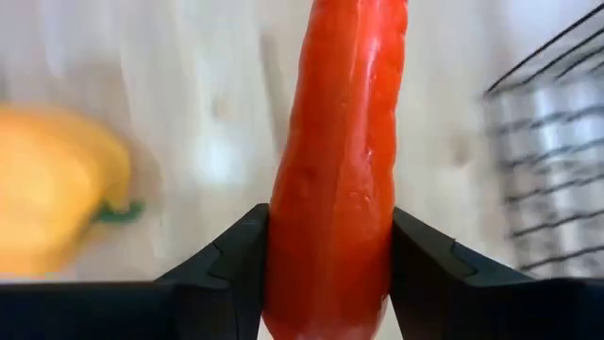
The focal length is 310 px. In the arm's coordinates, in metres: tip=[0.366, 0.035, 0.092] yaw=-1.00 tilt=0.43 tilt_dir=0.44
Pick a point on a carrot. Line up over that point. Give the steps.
Carrot: pixel (332, 201)
Where the gripper would land: (331, 221)
Offset right in the image ≈ -0.004 m
Offset up in the image ≈ 0.009 m
Image right, in the arm's axes = (cos(yaw), sin(yaw)) = (cos(-1.00), sin(-1.00)) = (0.540, -0.841)
Image up, in the arm's axes = (-sin(yaw), cos(yaw)) = (0.841, 0.540)
Move = offset right × image right + offset up × image up = -0.004 × (0.540, -0.841) + 0.009 × (0.841, 0.540) = (0.005, 0.008) m
New position = tip + move = (0.366, 0.035) + (0.005, 0.008) = (0.371, 0.043) m
Distance to move = √(0.005² + 0.008²) = 0.009 m
Lined up already (within 0.02 m)? 0.009 < 0.02, so yes
